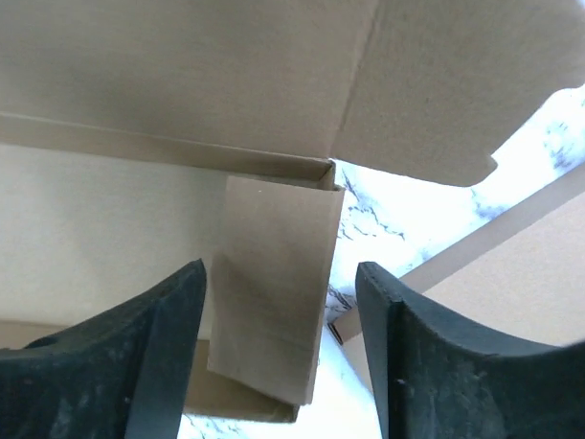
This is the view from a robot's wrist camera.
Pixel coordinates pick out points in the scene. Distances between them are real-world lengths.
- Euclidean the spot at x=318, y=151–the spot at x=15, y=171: 15.4 cm
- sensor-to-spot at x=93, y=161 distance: 18.9 cm
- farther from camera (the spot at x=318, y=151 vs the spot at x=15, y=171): the spot at x=15, y=171
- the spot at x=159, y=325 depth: 9.7 cm
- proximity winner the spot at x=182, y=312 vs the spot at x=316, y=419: the spot at x=182, y=312
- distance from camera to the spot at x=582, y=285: 18.9 cm
